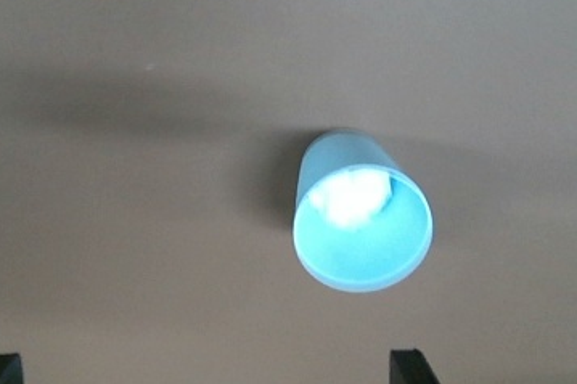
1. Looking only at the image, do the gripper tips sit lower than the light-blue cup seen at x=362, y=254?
Yes.
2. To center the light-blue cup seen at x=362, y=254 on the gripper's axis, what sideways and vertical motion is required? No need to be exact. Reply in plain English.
Move 8 cm to the right and 4 cm down.
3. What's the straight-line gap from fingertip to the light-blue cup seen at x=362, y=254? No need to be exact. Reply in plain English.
Estimated at 23 cm.
